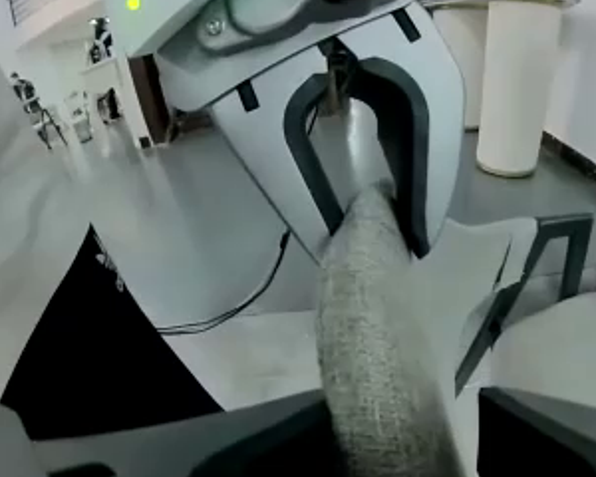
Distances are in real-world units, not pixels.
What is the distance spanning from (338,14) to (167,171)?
235.8 cm

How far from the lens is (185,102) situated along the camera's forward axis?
0.116m

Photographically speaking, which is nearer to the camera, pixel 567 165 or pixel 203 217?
pixel 567 165

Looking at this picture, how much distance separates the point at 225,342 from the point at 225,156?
144.0 centimetres

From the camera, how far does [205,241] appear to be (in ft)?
4.970

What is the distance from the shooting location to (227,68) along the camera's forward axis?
111 mm

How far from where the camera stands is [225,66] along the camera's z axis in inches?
4.35

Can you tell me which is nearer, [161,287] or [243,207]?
[161,287]

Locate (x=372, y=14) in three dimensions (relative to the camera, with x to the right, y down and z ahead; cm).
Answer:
(2.2, -8.5, 9.8)

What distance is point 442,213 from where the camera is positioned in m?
0.120

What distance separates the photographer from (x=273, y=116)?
11.6cm

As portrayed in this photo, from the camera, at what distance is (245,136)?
0.391 ft

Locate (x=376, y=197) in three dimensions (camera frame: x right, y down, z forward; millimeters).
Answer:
(34, -19, 132)

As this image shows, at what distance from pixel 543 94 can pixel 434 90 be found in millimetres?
1226

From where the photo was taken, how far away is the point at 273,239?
1394 mm

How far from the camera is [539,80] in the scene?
2.608 feet

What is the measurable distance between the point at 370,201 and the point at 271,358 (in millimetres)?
966

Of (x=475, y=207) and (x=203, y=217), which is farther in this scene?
(x=203, y=217)

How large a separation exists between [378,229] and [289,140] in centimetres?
4.9

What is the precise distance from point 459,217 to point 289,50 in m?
1.019

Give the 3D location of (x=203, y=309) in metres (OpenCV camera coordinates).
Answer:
(-0.375, 0.268, 1.221)
